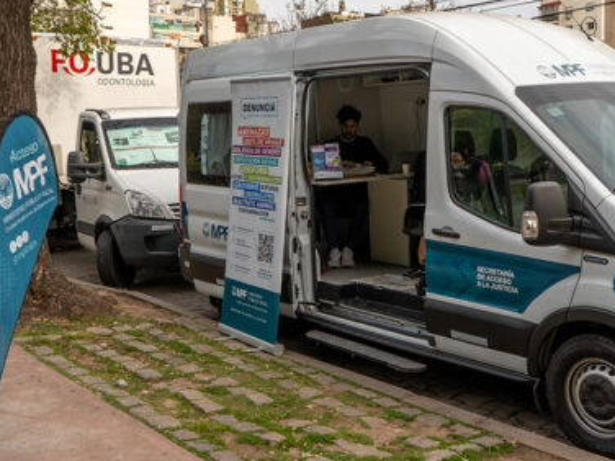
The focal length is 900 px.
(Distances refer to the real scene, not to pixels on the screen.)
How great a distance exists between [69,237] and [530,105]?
35.5ft

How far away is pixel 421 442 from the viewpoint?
528 centimetres

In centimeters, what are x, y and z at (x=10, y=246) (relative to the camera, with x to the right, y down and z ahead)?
(-141, 7, 428)

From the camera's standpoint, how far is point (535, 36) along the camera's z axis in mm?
6186

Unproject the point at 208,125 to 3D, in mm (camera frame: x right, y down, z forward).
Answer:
(-939, -1002, 8540)

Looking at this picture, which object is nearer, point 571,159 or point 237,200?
point 571,159

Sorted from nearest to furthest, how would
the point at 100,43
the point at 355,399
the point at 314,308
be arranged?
the point at 355,399
the point at 314,308
the point at 100,43

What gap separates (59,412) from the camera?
5.77m

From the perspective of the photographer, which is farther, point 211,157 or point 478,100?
point 211,157

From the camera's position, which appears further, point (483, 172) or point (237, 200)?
point (237, 200)

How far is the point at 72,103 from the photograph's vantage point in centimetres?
1327

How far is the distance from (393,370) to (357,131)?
2.57m

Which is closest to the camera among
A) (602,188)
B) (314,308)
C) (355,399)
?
(602,188)

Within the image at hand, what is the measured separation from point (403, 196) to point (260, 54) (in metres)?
1.95

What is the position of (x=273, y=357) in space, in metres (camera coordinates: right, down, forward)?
(-0.27, 1.03, 7.29)

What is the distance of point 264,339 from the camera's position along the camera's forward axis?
746 centimetres

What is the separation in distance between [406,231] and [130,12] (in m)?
51.3

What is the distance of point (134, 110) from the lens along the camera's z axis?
1228 cm

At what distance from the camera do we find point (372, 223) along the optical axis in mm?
8715

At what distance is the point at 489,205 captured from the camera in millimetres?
5726

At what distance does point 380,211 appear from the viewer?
8644 millimetres

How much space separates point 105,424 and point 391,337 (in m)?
2.21

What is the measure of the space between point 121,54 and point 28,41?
517cm
